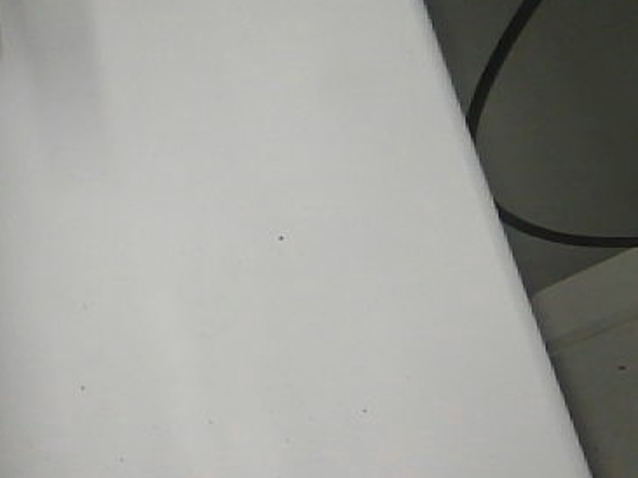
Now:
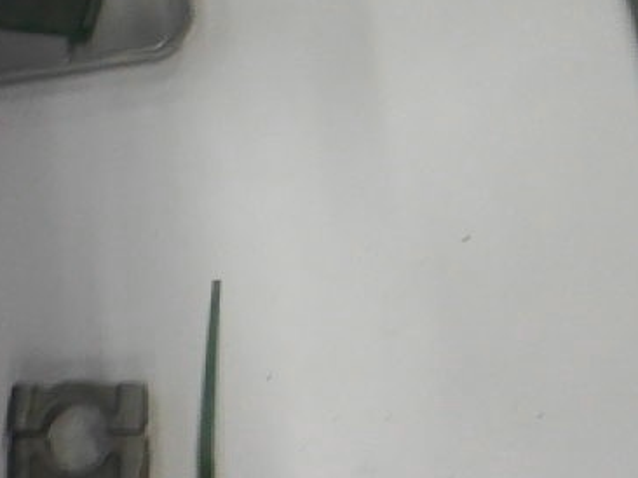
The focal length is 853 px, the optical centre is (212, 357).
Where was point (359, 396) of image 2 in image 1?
[177, 400]
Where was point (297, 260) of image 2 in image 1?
[107, 264]
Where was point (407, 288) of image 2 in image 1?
[220, 287]
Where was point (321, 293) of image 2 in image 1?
[133, 297]
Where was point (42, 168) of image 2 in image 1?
out of view
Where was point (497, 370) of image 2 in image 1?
[315, 364]
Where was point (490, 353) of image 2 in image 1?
[307, 347]
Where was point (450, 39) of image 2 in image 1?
[252, 43]
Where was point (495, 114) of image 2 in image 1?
[300, 113]
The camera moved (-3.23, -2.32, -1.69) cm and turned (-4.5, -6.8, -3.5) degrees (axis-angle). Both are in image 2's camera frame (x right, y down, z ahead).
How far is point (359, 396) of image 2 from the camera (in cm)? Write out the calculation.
Same point in image 1: (177, 400)
Lens distortion: small
With the camera's turn undone = (177, 400) rotated by (4.5, 6.8, 3.5) degrees = (278, 334)
Shift in x = 278 − 359 = -81 px
Pixels from centre = 278 − 212 = 66 px
Depth = (focal length × move right − pixels from centre × move ahead) / shift = (853 × (-3.23) − 66 × (-1.69)) / (-81) = (-2755.19 − (-111.54)) / (-81) = -2643.65 / (-81) = 32.6 cm
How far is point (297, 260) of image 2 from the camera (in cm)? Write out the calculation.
Same point in image 1: (107, 264)
Lens distortion: small
With the camera's turn undone = (107, 264) rotated by (4.5, 6.8, 3.5) degrees = (216, 193)
Shift in x = 216 − 297 = -81 px
Pixels from centre = 216 − 212 = 4 px
Depth = (focal length × move right − pixels from centre × move ahead) / shift = (853 × (-3.23) − 4 × (-1.69)) / (-81) = (-2755.19 − (-6.76)) / (-81) = -2748.43 / (-81) = 33.9 cm
